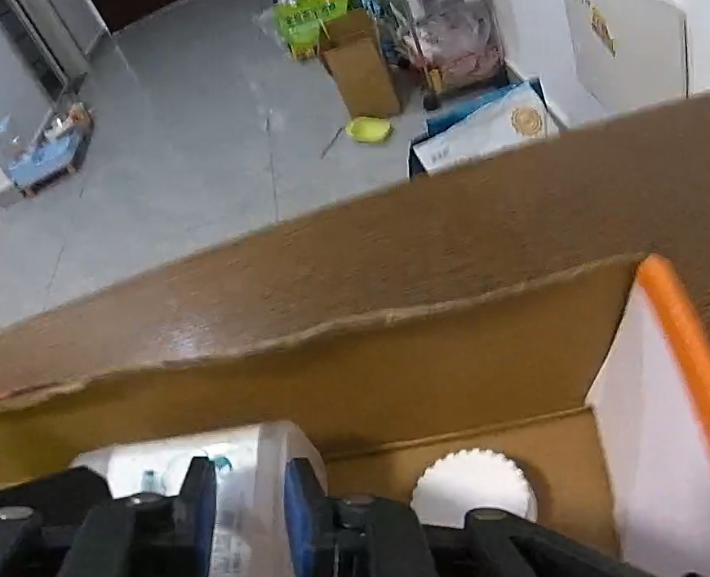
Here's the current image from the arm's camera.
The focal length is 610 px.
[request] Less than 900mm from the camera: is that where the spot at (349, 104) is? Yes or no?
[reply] No
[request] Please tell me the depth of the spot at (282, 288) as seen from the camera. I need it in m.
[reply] About 0.292m
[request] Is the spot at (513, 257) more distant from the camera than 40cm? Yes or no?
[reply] No
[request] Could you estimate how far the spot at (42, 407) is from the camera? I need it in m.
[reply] About 0.190m
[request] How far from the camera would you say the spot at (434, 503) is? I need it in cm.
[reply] About 17.4cm
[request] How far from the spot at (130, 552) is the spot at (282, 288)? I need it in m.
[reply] About 0.214m
